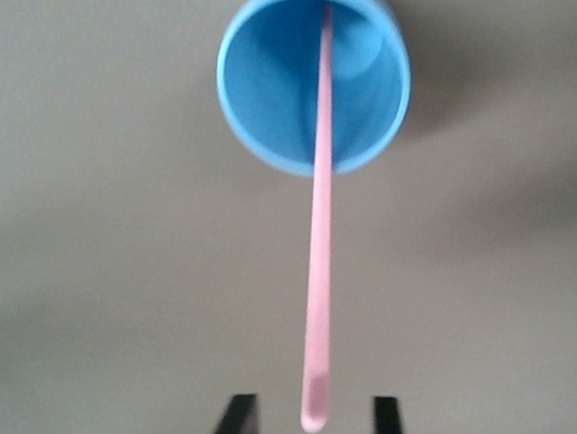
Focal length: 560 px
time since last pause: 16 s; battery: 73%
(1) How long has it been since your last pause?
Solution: It has been 16 seconds since my last pause.
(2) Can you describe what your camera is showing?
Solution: A long pink stick extends from inside a blue cup over a plain grey surface, with two dark gripper tips at the bottom edge.
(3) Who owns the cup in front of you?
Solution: I can't tell from the image.
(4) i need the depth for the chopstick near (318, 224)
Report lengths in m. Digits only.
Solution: 0.205
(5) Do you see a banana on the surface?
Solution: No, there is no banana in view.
